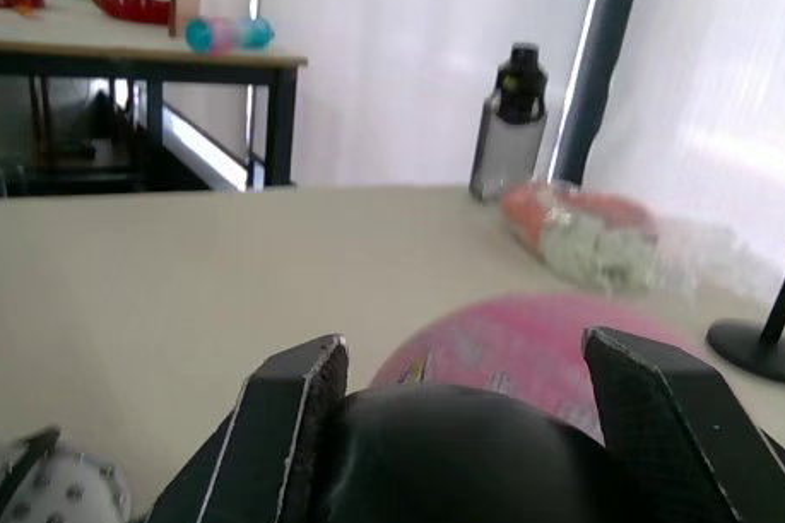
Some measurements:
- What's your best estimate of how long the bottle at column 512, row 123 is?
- About 201 millimeters
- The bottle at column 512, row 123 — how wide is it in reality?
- About 81 millimeters
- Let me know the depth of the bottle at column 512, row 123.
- About 885 millimeters
